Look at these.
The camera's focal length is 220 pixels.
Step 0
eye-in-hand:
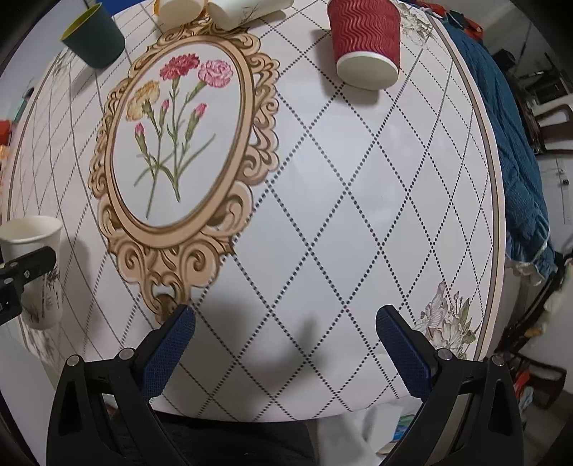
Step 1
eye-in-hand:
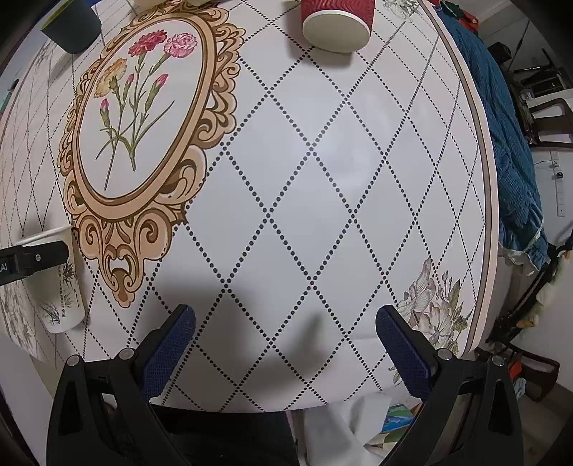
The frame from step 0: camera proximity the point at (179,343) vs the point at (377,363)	point at (179,343)
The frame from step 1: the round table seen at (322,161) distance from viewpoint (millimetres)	166
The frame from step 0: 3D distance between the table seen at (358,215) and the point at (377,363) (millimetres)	159
